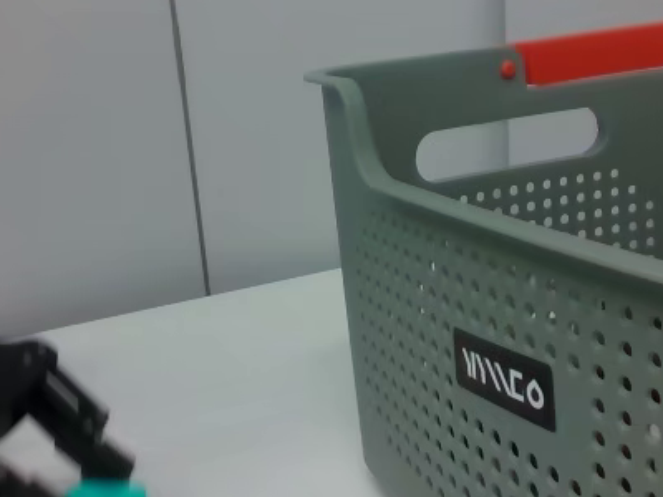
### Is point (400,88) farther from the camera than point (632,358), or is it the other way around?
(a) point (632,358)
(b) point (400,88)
b

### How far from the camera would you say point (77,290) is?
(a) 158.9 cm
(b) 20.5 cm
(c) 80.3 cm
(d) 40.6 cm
c

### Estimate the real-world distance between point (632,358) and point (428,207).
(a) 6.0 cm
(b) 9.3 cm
b

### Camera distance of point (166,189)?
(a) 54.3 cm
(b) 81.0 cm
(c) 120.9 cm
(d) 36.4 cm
b

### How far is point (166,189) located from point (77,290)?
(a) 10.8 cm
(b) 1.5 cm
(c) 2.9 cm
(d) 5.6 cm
a

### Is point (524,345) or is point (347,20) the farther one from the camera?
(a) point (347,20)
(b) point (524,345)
a

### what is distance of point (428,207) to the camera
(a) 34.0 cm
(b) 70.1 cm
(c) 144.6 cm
a

